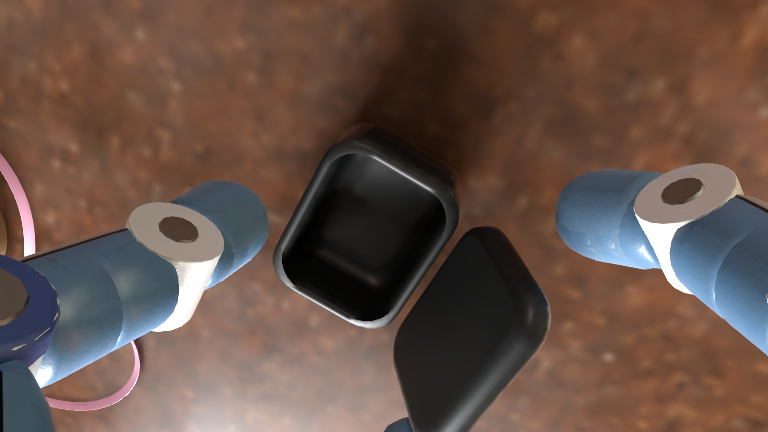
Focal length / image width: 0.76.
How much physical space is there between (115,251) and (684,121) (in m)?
0.128

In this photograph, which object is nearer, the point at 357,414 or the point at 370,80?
the point at 370,80

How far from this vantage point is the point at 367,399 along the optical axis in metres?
0.192

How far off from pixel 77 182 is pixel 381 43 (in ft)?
0.337

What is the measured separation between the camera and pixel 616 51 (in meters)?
0.139

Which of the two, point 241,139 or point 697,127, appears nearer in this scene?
point 697,127

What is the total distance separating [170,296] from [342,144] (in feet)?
0.189

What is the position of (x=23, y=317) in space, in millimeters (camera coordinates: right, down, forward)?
(-43, 12, 70)

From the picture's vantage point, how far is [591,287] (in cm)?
16.3

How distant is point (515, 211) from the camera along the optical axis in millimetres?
158

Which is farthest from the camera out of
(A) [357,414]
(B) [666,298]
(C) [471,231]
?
(A) [357,414]

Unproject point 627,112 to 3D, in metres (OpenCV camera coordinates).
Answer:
(0.059, -0.025, 0.144)

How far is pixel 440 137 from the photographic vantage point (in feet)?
0.506

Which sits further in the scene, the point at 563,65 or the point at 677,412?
the point at 677,412

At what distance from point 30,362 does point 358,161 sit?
0.325 feet

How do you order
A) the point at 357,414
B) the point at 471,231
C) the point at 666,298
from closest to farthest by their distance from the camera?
1. the point at 471,231
2. the point at 666,298
3. the point at 357,414

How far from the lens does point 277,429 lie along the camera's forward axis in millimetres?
203

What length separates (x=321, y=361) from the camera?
0.189m

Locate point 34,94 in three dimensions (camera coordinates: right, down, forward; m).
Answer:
(-0.100, -0.035, 0.170)

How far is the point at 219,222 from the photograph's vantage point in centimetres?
10.8

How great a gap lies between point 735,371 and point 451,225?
9.6 centimetres

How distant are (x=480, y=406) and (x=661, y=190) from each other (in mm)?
55

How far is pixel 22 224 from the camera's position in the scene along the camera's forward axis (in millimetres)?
186
